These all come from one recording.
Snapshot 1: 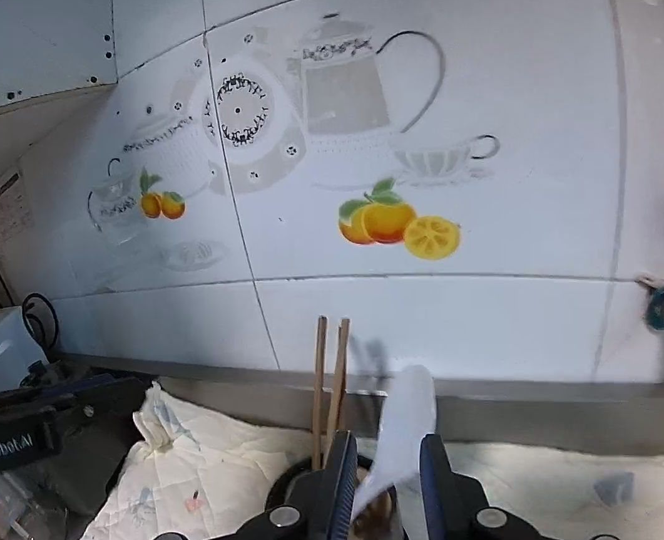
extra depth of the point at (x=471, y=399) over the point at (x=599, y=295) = 5.2 cm
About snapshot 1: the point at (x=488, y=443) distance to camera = 32.9 cm
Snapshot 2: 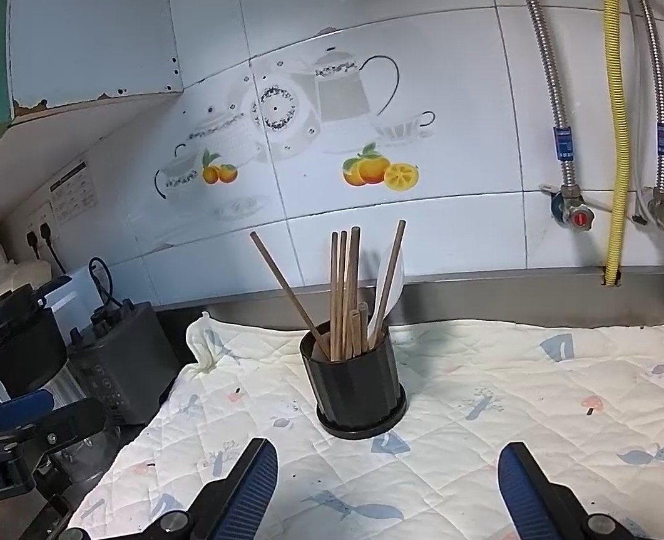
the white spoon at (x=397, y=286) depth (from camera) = 42.3 cm
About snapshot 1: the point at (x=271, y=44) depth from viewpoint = 28.1 cm
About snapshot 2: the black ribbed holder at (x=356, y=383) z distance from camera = 39.3 cm
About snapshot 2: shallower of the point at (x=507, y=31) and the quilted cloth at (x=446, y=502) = The quilted cloth at (x=446, y=502)
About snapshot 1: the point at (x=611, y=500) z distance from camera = 25.0 cm
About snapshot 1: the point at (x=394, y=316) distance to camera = 34.5 cm
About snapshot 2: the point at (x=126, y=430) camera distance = 55.2 cm
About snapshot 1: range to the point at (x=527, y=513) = 28.4 cm
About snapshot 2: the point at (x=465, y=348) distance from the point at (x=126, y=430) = 57.0 cm
